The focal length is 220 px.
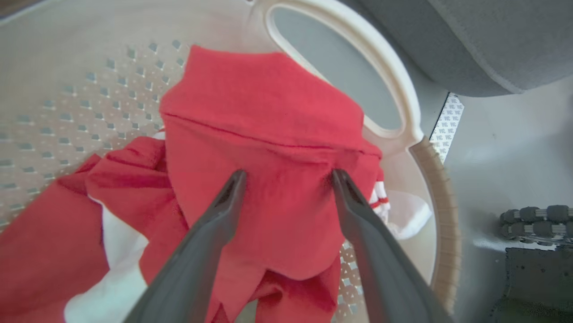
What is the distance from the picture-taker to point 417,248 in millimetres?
113

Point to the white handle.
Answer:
[394, 90]

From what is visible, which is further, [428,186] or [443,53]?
[443,53]

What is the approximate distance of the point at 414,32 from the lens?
247 mm

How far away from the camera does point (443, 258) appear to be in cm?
10.2

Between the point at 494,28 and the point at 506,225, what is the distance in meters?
0.257

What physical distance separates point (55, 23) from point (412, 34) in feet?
1.188

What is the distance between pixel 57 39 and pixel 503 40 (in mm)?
416

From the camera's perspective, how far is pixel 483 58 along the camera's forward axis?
226mm

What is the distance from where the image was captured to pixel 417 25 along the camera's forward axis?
0.783 ft

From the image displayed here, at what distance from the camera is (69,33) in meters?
0.176

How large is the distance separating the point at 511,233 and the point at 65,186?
47.9 cm

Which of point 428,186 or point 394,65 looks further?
point 428,186

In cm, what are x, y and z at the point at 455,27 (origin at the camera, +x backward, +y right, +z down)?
(-21.9, 17.8, -15.2)

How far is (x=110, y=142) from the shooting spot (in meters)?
0.162

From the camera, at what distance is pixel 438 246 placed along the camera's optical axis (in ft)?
0.346

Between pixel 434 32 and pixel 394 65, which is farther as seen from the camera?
pixel 434 32

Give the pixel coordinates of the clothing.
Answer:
[268,103]

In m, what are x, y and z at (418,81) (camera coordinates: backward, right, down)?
(-0.318, 0.195, -0.134)
